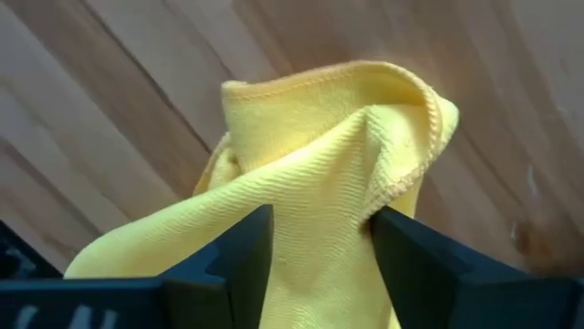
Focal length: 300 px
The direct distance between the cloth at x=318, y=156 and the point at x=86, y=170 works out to 0.16 m.
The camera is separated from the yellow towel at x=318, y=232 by 0.12 m.
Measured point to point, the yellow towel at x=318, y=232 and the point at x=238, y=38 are 0.09 m apart.
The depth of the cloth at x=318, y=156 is 0.11 m.
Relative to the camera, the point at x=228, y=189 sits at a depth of 0.12 m.
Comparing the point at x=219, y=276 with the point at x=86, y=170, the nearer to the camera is the point at x=219, y=276.
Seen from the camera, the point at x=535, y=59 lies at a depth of 0.10 m.
